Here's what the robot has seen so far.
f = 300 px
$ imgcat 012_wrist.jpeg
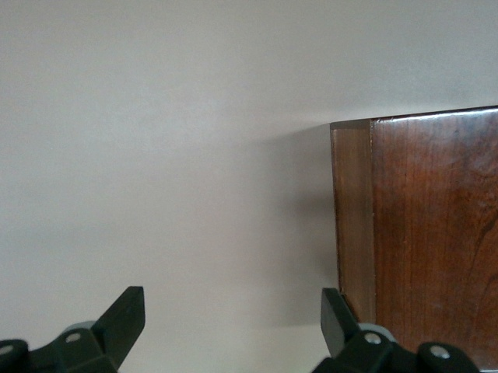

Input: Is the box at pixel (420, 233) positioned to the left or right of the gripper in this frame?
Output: Right!
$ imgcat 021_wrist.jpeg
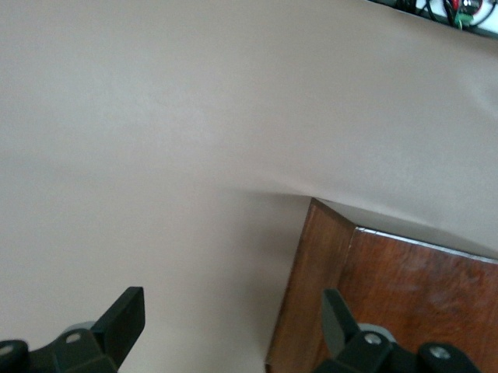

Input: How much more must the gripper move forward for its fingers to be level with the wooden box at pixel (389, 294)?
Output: About 18.8 centimetres along the axis.
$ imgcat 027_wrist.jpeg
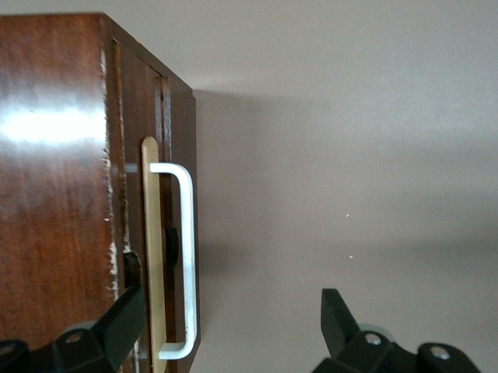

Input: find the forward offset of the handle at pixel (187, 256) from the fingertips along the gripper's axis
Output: About 8.2 centimetres along the axis.
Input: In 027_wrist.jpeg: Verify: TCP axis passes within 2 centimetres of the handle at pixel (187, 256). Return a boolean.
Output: False
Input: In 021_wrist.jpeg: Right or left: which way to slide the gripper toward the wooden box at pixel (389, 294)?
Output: Right, that's it.
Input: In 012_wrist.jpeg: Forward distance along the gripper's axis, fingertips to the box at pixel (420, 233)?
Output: About 20.1 centimetres, forward only.
